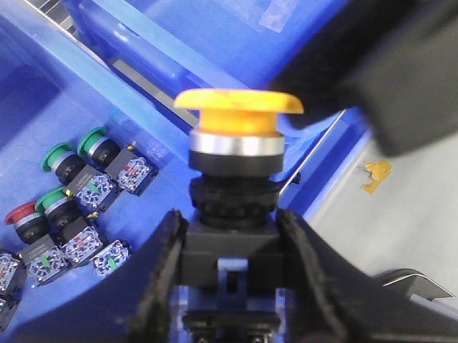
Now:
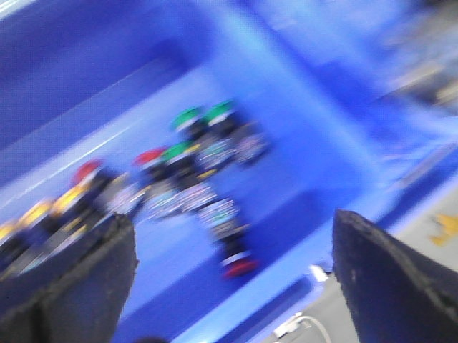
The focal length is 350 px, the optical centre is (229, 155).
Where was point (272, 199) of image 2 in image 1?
hidden
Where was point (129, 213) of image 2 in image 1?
[11, 285]
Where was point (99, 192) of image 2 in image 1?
out of view
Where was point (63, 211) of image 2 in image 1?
out of view
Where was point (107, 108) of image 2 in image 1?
out of view
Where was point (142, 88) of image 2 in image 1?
[2, 132]
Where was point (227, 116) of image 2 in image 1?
[102, 145]
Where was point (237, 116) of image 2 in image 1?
[114, 140]
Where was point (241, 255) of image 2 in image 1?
hidden
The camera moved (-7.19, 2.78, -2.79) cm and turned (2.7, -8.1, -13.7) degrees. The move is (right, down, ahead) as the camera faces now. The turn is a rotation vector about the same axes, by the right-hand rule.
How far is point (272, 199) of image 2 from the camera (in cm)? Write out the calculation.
Match in image 1: hidden, so can't triangulate
Depth by eye ≈ 39.5 cm
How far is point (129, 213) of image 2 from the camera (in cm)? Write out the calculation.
Match in image 1: (11, 285)
Lens distortion: small
Corrected for the turn = (11, 285) rotated by (-2.7, 8.1, 13.7) degrees = (48, 246)
Disparity in x = 48 - 129 = -81 px
Pixels from centre = 48 - 229 = -181 px
Depth = (focal length × move right - pixels from centre × move ahead) / disparity = (350 × (-7.19) - (-181) × (-2.79)) / (-81) = (-2516.5 - 504.99) / (-81) = -3021.49 / (-81) = 37.3 cm
